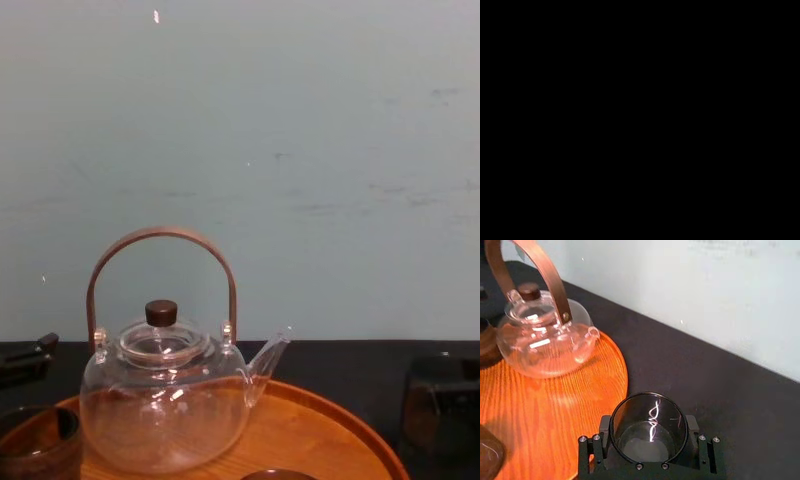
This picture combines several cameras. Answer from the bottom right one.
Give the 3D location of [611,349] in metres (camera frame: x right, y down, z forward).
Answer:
(-0.053, -0.025, 0.354)

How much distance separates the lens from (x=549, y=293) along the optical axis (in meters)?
0.297

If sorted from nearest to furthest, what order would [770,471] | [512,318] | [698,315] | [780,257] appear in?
1. [770,471]
2. [780,257]
3. [512,318]
4. [698,315]

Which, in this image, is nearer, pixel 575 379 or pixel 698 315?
pixel 575 379

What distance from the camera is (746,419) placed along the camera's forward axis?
0.847 ft

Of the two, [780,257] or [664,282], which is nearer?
[780,257]

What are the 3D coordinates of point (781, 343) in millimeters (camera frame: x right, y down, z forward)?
(210, -29, 292)

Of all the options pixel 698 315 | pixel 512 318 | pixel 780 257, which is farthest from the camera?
pixel 698 315

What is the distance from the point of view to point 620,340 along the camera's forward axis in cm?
37.9

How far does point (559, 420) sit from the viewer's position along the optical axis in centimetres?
25.7

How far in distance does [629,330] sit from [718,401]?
8.66 inches

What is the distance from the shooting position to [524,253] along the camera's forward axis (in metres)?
0.690

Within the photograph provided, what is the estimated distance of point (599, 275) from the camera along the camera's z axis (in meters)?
0.470

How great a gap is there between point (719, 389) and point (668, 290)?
0.201 metres

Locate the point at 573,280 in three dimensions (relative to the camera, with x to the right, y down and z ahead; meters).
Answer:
(-0.195, -0.237, 0.562)

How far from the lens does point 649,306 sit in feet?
1.379

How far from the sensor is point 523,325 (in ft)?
0.862

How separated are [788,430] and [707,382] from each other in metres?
0.116

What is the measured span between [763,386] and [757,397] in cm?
2.7

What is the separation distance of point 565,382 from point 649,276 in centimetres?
24.9

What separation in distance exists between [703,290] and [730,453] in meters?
0.244

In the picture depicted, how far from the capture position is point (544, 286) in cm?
56.5

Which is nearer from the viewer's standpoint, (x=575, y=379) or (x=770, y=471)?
(x=770, y=471)
